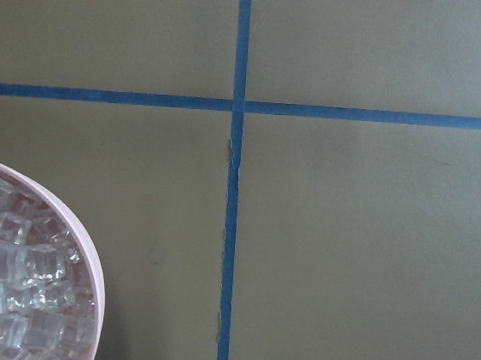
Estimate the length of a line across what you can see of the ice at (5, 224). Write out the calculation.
Actual size ≈ 2.2 cm
Endpoints: (5, 212), (5, 242)
Size in the image = 242 − 212 = 30 px
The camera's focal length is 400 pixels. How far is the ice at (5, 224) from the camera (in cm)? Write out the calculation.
Depth = focal length × actual size ÷ size in the image = 400 × 2.2 ÷ 30 = 29.3 cm
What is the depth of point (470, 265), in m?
0.357
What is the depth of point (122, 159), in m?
0.336
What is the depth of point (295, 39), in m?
0.340
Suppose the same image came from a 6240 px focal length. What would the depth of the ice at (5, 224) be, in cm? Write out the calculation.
Depth = focal length × actual size ÷ size in the image = 6240 × 2.2 ÷ 30 = 457.6 cm
